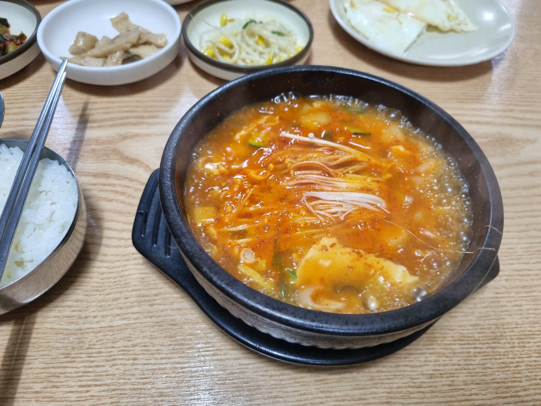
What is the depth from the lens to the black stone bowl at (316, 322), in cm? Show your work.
Edge pixels: (161, 207), (502, 207)
Real span parallel to the image plane ≈ 20.0 cm
Span in pixels = 502 - 161 = 341 px
Focal length ≈ 410 px
Distance = focal length * real span / span in pixels = 410 * 20.0 / 341 = 24.0 cm
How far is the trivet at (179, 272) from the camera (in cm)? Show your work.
Edge pixels: (141, 193), (412, 342)
Real span parallel to the image plane ≈ 20.1 cm
Span in pixels = sqrt((412 - 141)^2 + (342 - 193)^2) = 309 px
Distance = focal length * real span / span in pixels = 410 * 20.1 / 309 = 26.7 cm
